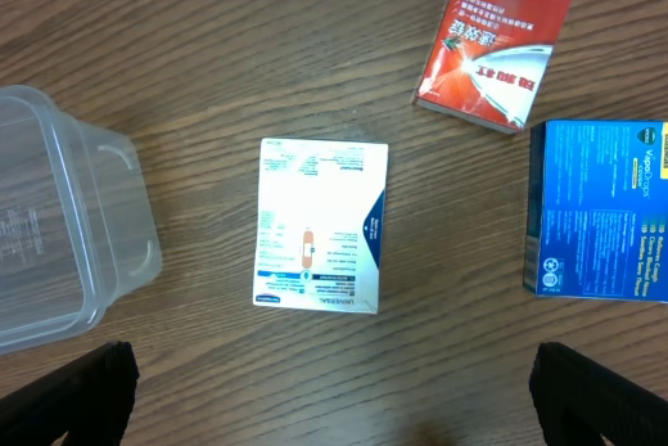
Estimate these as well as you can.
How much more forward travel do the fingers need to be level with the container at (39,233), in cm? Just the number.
21.0
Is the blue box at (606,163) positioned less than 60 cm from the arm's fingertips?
yes
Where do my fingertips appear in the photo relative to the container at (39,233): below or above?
below
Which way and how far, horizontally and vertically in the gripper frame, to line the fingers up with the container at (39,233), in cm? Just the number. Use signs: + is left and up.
(+22.4, -7.6)
